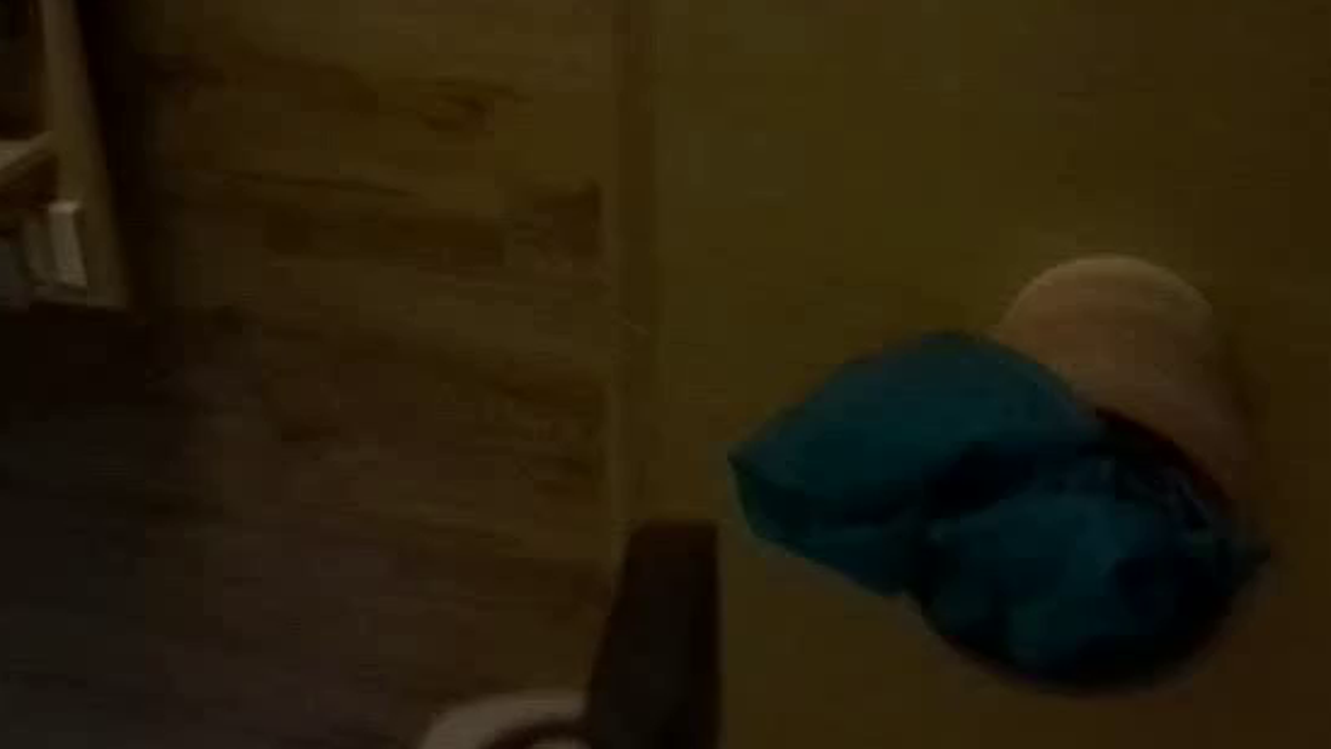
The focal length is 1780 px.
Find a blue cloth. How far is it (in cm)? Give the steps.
Location: (946, 483)
Edges: (808, 400), (1216, 623)
Size in the image = sqrt((1216 - 808)^2 + (623 - 400)^2) = 465 px
Real size: about 13.2 cm
Distance = focal length * real size / size in the image = 1780 * 13.2 / 465 = 50.5 cm
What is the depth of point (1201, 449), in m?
0.503
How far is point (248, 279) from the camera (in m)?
1.622
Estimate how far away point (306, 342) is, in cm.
164.2
